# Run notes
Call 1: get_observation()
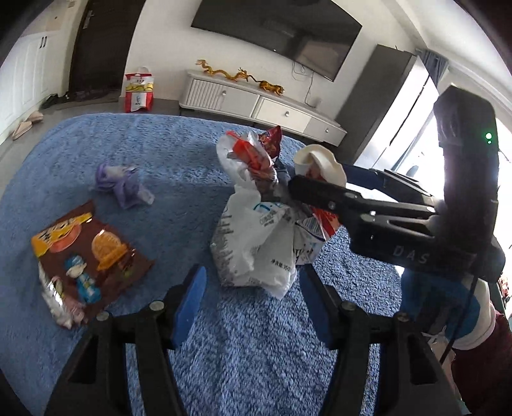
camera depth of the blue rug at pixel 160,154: 270 millimetres
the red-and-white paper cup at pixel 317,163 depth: 148 millimetres
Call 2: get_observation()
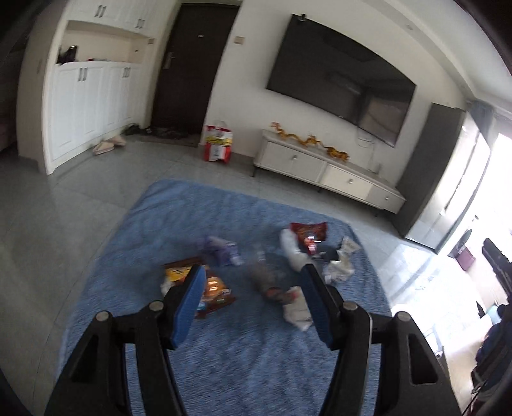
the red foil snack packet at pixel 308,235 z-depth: 439 millimetres
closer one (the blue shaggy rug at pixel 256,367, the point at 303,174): The blue shaggy rug at pixel 256,367
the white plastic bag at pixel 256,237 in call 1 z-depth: 169 millimetres
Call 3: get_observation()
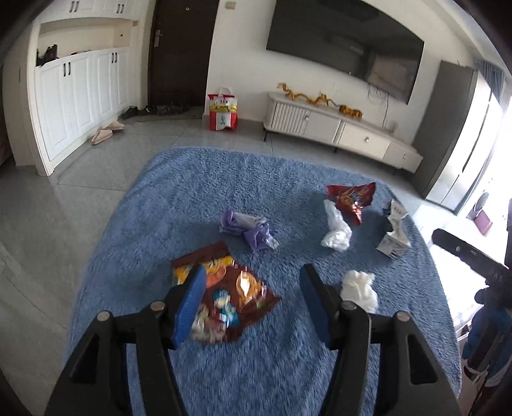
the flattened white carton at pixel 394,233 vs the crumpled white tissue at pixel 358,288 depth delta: 71 millimetres
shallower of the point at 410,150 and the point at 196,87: The point at 410,150
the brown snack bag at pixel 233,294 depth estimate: 183 millimetres
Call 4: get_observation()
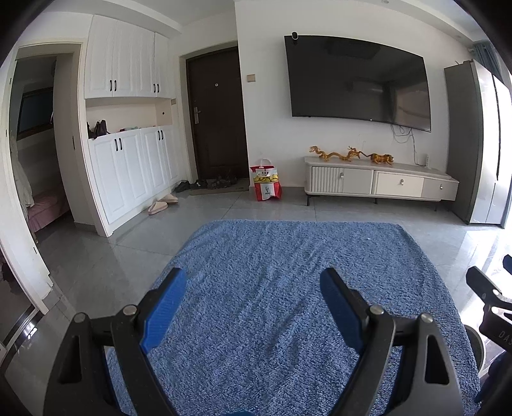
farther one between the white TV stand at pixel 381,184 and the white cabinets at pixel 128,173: The white cabinets
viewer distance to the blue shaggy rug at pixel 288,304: 298 millimetres
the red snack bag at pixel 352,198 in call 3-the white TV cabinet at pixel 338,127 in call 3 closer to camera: The red snack bag
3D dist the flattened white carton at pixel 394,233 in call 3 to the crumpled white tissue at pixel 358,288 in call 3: 145 millimetres
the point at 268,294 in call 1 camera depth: 186 millimetres
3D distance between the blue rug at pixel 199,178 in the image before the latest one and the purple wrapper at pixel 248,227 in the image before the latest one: 149 millimetres
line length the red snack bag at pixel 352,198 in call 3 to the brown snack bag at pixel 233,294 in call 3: 267 millimetres
